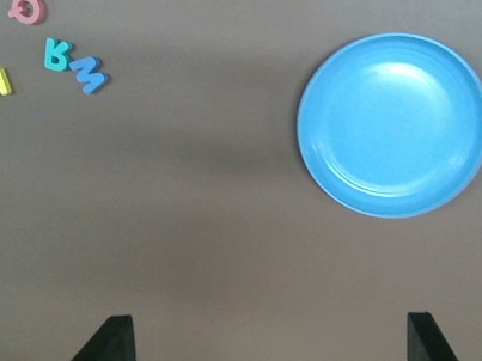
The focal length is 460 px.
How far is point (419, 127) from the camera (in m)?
0.497
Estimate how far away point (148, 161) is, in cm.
54.3
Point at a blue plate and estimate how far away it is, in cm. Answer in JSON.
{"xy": [394, 114], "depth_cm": 49.6}
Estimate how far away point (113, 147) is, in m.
0.543
